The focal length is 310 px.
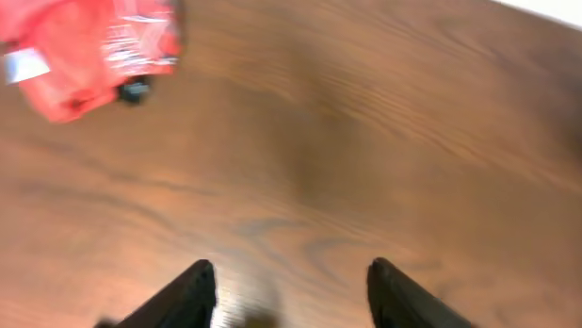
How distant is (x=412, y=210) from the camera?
477 millimetres

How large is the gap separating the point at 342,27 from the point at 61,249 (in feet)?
1.844

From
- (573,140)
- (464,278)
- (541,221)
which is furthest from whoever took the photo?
(573,140)

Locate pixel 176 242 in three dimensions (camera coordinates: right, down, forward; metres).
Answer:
(-0.163, 0.112, 0.434)

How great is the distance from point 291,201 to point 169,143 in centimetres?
20.5

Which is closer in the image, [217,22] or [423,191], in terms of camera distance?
[423,191]

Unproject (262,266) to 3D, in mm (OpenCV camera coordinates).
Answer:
(-41, 146, 437)

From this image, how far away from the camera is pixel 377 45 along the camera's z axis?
54.7 centimetres

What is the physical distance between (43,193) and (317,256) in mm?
404

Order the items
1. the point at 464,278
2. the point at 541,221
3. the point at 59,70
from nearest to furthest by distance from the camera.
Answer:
the point at 59,70 → the point at 464,278 → the point at 541,221

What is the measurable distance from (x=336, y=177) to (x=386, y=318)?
0.401m

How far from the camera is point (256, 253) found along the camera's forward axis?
0.441 meters

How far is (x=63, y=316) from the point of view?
399 mm

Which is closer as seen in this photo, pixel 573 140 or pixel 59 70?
pixel 59 70

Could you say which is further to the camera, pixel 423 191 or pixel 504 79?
pixel 504 79

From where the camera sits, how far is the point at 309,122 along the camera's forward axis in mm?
498

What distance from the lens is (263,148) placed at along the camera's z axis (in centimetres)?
48.0

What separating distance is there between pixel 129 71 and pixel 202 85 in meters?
0.107

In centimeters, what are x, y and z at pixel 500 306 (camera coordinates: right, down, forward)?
(31.5, 21.4, 45.1)

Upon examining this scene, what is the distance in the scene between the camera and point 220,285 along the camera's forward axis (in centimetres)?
42.5

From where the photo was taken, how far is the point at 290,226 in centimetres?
45.4

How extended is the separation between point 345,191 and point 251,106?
0.202m

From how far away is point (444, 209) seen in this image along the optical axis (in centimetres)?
48.1
